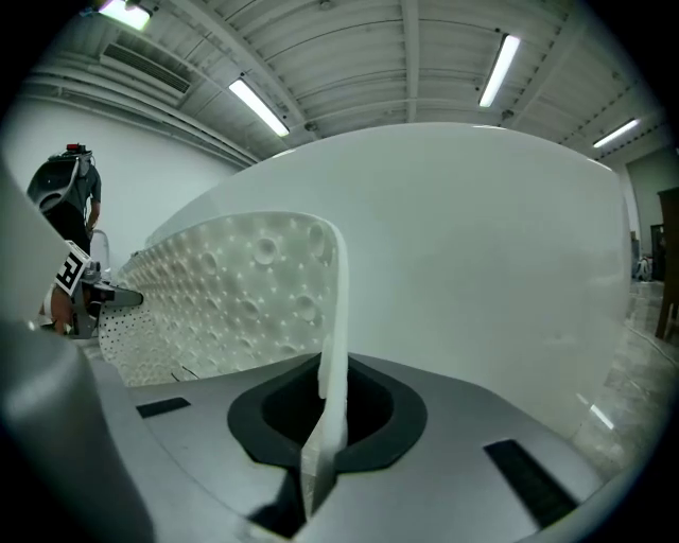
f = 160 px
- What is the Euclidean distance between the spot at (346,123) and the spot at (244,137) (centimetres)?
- 180.9 centimetres
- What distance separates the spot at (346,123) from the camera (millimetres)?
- 2156 millimetres
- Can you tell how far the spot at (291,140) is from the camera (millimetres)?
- 2462 millimetres
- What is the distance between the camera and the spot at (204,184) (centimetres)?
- 192.8 centimetres
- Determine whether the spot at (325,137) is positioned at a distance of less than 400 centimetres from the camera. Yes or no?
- yes
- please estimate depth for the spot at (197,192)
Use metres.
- 1.845 metres
